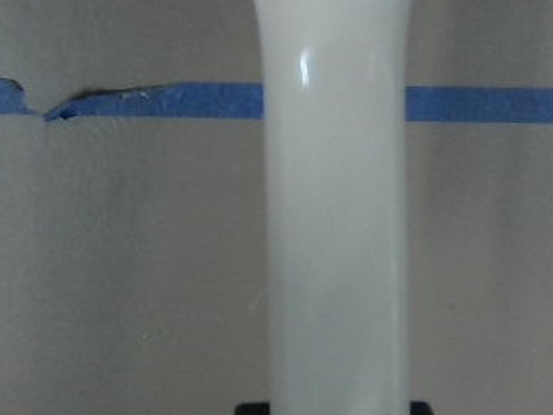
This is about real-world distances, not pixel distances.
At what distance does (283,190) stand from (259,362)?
4.80 inches

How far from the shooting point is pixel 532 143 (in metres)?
0.21

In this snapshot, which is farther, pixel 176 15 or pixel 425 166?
pixel 425 166

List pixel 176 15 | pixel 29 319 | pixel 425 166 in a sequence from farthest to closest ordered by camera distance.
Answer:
pixel 29 319 → pixel 425 166 → pixel 176 15

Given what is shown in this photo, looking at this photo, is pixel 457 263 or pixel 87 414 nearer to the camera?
pixel 457 263

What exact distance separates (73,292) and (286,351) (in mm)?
111

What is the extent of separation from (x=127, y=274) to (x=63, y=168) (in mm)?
37

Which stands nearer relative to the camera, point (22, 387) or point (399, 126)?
point (399, 126)

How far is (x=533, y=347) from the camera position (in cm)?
24.2

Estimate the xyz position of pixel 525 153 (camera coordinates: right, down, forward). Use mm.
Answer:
(68, -15, 209)

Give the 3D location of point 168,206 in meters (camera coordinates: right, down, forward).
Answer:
(-0.030, 0.000, 0.214)

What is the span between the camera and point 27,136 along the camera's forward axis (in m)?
0.20

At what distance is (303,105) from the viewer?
127mm

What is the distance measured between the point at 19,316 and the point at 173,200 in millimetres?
61

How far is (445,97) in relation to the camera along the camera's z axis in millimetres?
201

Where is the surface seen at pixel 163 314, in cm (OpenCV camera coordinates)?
(-3.4, 3.2, 23.1)

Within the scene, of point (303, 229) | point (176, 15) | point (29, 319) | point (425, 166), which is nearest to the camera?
point (303, 229)

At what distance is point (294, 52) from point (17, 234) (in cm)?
12.3

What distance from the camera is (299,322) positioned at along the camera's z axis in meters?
0.13

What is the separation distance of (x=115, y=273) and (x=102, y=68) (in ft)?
0.20

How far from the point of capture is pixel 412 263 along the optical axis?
0.738ft

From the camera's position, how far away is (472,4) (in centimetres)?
18.9

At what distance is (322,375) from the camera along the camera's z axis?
0.13 metres
